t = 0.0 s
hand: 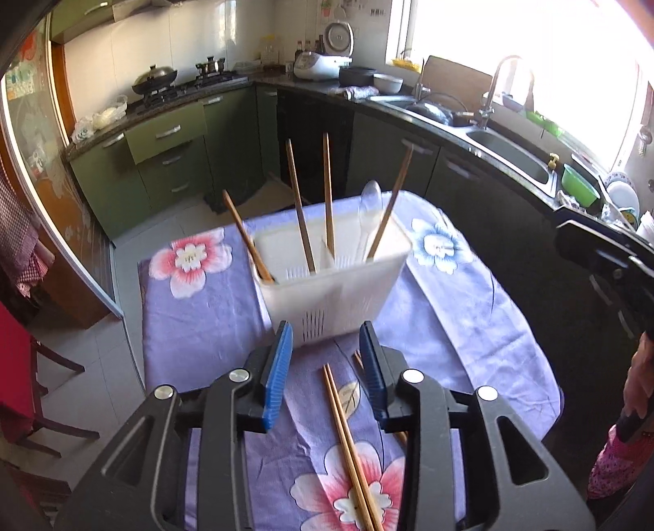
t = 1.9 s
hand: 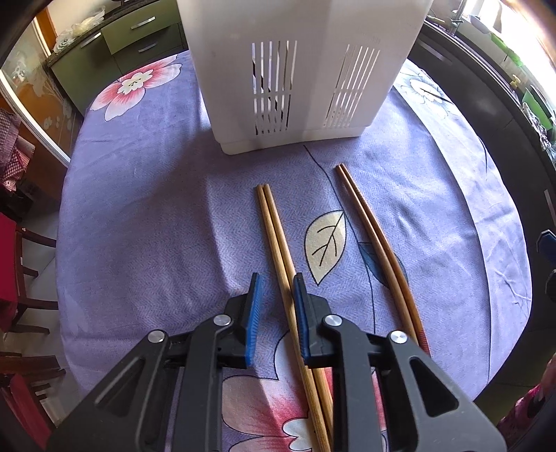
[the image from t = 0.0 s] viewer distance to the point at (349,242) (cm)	26
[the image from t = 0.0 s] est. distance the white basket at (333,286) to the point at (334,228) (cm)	6
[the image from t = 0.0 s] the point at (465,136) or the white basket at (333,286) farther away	point at (465,136)
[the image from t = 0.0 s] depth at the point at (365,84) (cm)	100
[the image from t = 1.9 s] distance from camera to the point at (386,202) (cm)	16
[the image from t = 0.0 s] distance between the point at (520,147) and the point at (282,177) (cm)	148
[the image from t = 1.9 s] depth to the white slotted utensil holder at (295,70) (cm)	10
